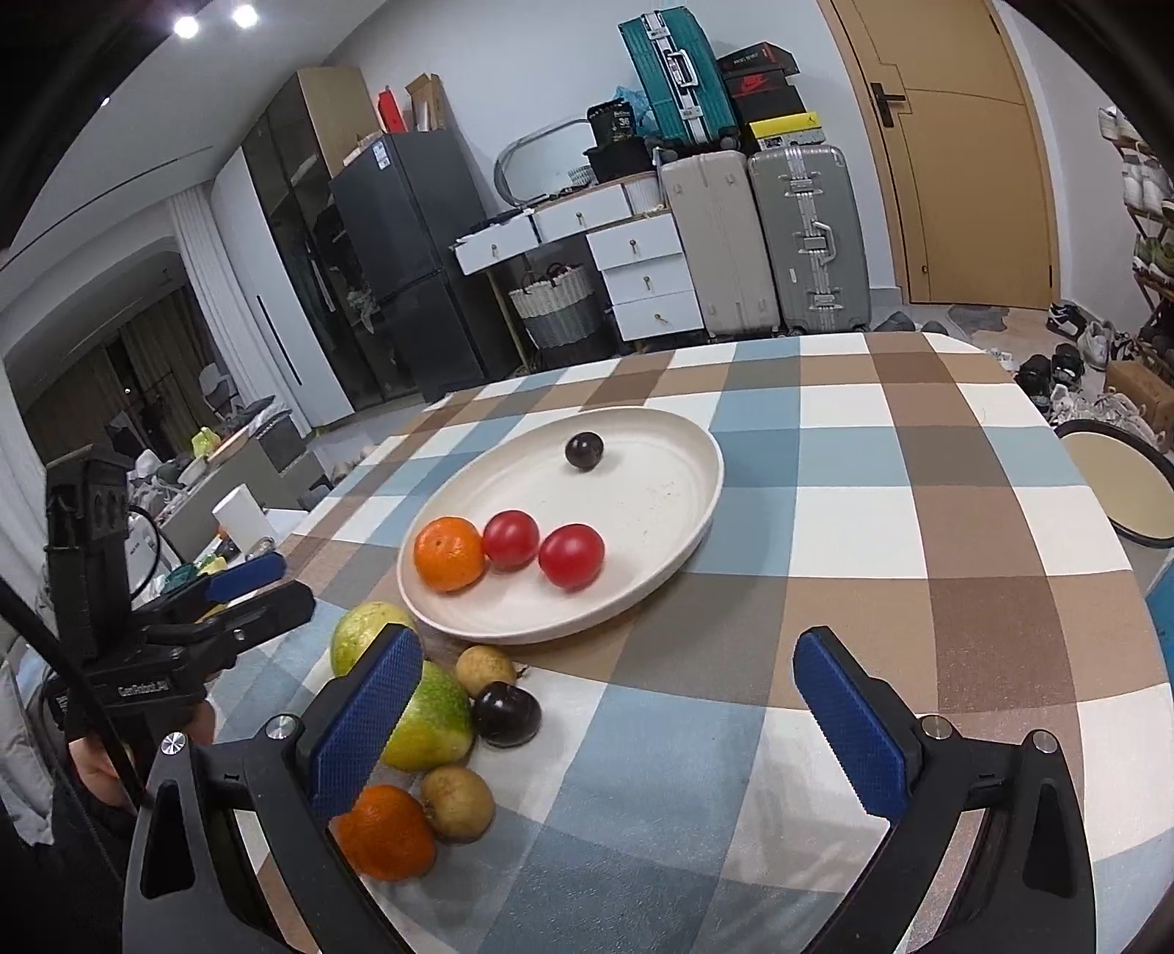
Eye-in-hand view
- Measuring in pixels up from the bottom edge of the photo, is the red tomato at (572, 551) at a greater height than the green fruit at (434, 730)?
= yes
- If the green fruit at (434, 730) were perfectly sharp in this shot, would any blur on the red tomato at (572, 551) come from it being behind the focus or in front of the focus?
= behind the focus
- If an editor dragged the two together until they overlapped, respecting occlusion by depth, which of the red tomato at (572, 551) or the green fruit at (434, 730) would stay fully visible?
= the green fruit
